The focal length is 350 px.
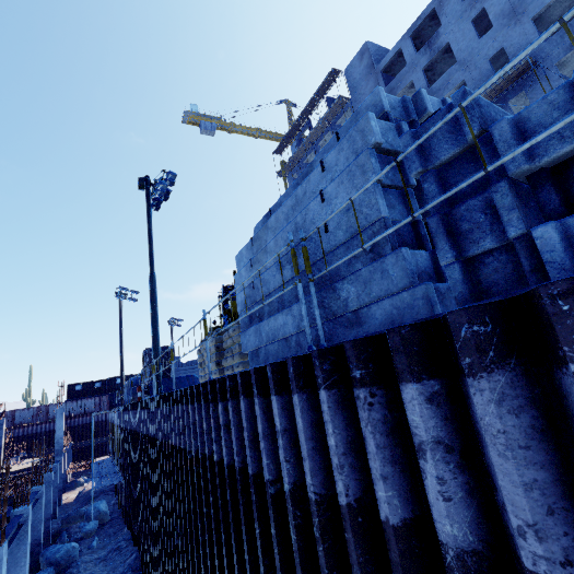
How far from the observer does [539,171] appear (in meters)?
2.12

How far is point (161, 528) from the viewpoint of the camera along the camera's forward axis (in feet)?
35.0

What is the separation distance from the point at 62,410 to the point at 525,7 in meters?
47.9

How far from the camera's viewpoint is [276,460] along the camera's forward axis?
413cm

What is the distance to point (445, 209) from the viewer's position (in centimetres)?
257

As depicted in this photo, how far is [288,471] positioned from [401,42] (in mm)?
39214

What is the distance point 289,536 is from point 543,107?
14.7ft

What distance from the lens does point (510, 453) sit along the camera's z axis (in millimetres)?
1739

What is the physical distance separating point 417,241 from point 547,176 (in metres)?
1.53

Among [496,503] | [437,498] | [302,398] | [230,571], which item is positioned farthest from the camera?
[230,571]

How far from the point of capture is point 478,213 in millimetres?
2334

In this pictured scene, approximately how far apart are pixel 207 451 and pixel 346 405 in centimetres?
419

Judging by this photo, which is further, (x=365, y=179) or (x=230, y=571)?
(x=230, y=571)

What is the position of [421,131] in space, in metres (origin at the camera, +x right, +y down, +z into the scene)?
(1.07, -1.24, 2.70)

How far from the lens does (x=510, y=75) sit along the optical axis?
22492 millimetres

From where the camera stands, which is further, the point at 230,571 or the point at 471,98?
the point at 230,571

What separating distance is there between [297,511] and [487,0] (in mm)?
34923

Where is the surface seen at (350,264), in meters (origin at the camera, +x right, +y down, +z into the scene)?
(0.70, -0.26, 3.83)

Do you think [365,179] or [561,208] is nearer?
[561,208]

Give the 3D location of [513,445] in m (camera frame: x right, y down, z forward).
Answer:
(1.09, 0.76, 1.74)

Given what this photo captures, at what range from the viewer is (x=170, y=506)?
9.27 m

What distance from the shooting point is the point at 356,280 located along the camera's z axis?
370 centimetres

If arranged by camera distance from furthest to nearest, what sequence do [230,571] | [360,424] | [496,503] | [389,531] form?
[230,571] > [360,424] > [389,531] > [496,503]
